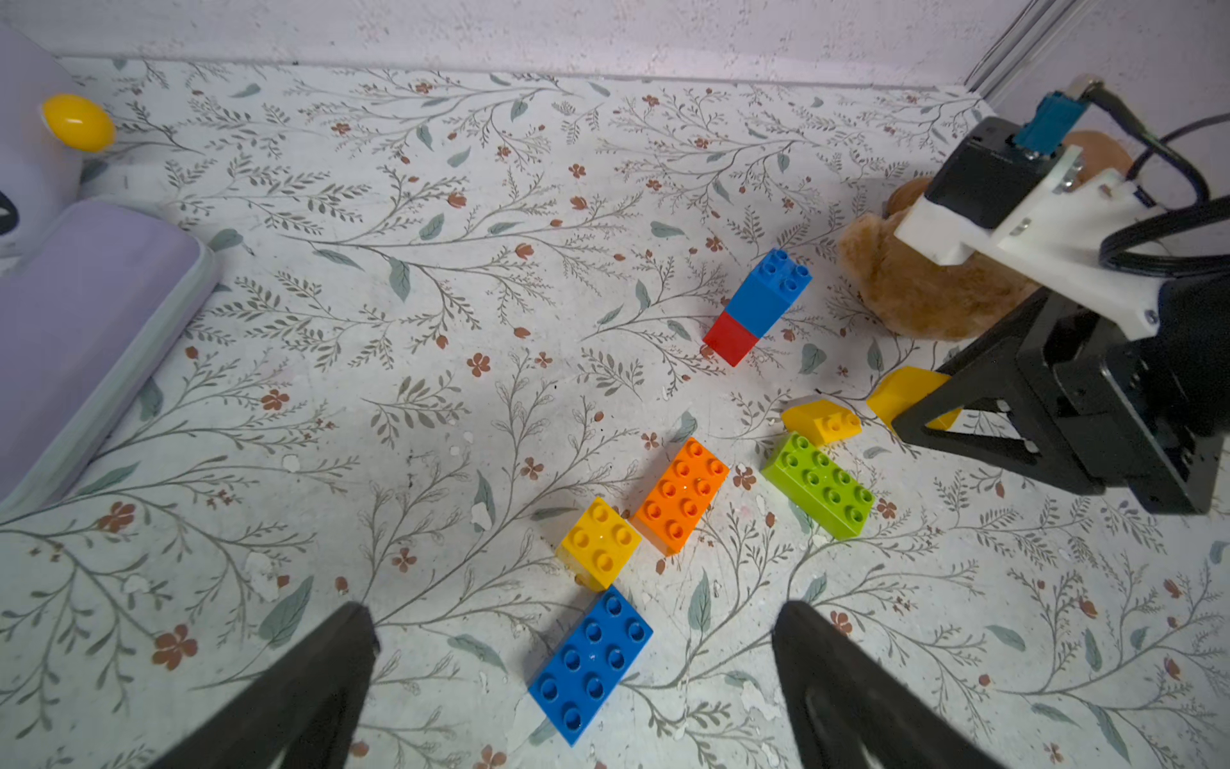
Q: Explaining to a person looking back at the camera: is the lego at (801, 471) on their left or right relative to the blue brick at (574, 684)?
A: left
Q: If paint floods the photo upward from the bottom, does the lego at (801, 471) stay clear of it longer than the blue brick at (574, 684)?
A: yes
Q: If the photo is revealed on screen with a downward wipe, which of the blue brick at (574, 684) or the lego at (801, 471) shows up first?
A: the lego
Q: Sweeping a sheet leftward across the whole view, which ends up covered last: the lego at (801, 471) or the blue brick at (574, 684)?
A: the blue brick
